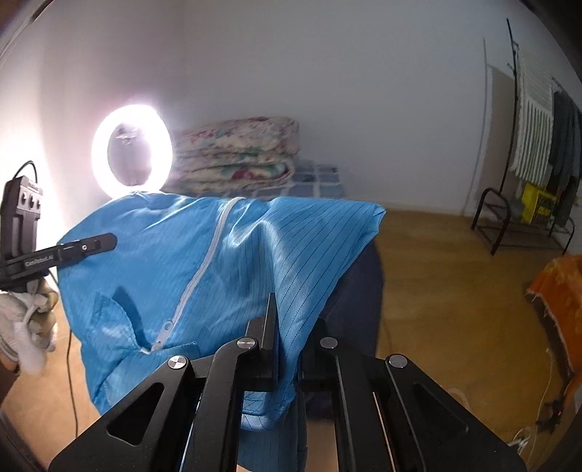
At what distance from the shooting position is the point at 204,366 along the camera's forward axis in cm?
7.0

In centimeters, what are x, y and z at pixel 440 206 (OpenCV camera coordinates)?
(128.1, -29.5, 151.5)

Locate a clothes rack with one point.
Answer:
(511,141)

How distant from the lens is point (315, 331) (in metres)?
0.092

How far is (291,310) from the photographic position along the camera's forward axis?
95 millimetres

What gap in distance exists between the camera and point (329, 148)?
1379 mm

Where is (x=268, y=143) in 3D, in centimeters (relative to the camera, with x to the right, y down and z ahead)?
(-6.0, -42.1, 90.4)

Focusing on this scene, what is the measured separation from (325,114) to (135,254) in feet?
4.577

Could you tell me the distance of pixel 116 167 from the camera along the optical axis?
1.590 ft

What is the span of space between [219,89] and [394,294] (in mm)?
1521

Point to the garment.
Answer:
[203, 254]

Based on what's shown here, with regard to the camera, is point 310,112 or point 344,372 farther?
point 310,112

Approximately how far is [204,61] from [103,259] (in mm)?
1483

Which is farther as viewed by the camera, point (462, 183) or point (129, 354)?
point (462, 183)

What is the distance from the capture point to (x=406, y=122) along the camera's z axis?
1.204 m

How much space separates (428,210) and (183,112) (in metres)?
1.890

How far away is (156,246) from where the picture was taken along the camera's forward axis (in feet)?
0.651

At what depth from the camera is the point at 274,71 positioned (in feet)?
3.600

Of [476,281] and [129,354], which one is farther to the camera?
[476,281]
